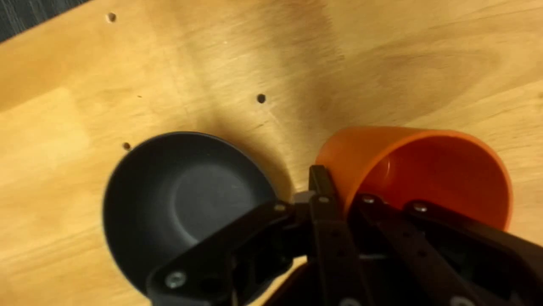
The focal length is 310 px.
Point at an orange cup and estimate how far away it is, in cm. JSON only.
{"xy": [418, 171], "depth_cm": 19.8}
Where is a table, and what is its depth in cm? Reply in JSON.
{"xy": [64, 140], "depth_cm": 35.4}
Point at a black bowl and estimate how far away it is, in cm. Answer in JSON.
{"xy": [182, 199], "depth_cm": 33.9}
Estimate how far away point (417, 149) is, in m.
0.20
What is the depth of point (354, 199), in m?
0.13
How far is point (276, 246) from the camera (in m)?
0.12
